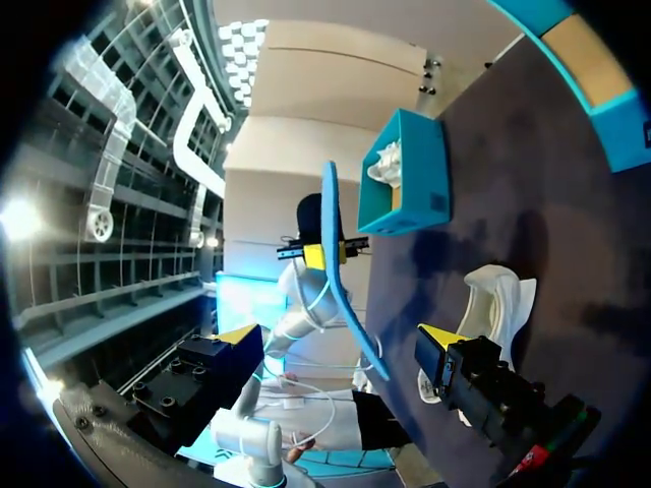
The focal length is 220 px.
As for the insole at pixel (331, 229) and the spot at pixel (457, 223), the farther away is the spot at pixel (457, 223).
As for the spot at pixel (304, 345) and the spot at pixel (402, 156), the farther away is the spot at pixel (304, 345).
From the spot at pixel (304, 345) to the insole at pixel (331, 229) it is 2.29m.
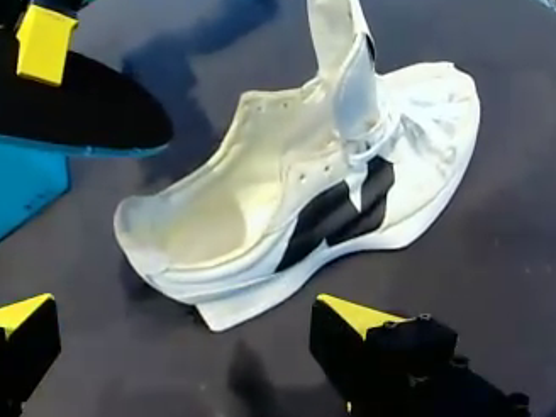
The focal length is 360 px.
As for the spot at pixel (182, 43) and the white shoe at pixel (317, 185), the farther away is the spot at pixel (182, 43).
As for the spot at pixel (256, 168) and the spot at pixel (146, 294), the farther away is the spot at pixel (146, 294).
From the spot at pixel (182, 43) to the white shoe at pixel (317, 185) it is 0.40m.
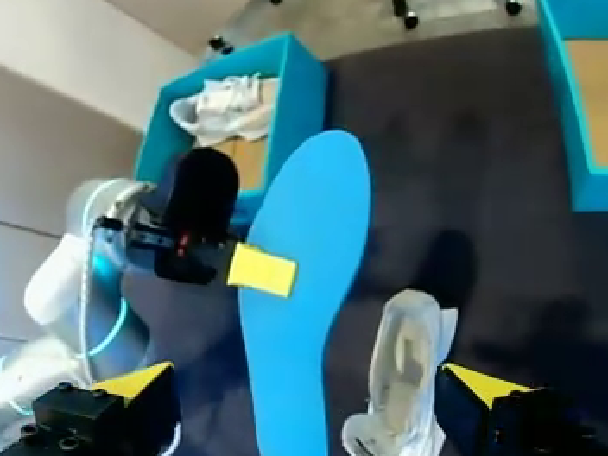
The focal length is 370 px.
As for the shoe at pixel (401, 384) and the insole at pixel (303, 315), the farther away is the shoe.
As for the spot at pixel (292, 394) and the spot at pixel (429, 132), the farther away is the spot at pixel (429, 132).
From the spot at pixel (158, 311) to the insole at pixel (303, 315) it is 0.68m.
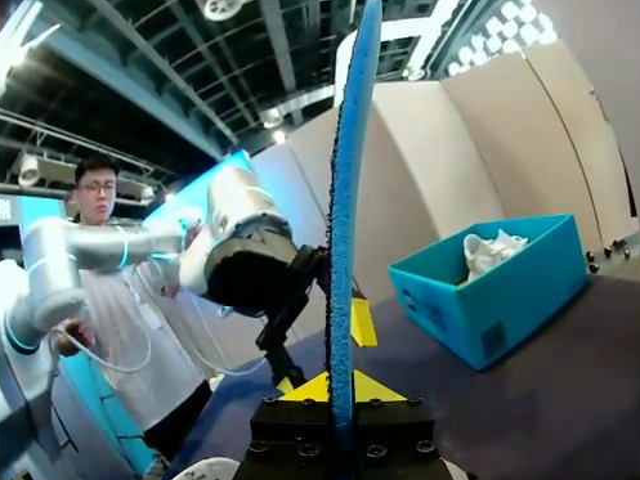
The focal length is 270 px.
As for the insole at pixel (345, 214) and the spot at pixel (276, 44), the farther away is the spot at pixel (276, 44).
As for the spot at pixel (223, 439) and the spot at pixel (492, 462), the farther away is the spot at pixel (223, 439).
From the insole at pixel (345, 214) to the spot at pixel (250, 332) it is 2.23m.
